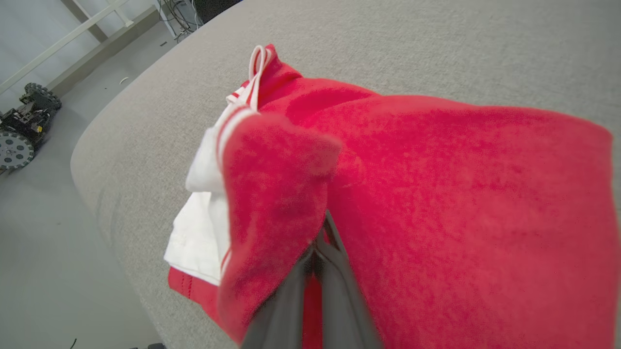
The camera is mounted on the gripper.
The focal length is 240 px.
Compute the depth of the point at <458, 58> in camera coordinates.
164 millimeters
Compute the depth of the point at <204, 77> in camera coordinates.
292 millimeters
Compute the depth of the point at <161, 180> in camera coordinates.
216 millimeters
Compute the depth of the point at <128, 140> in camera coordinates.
282 millimeters
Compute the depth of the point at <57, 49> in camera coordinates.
1489 millimeters
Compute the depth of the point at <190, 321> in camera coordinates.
141 millimeters
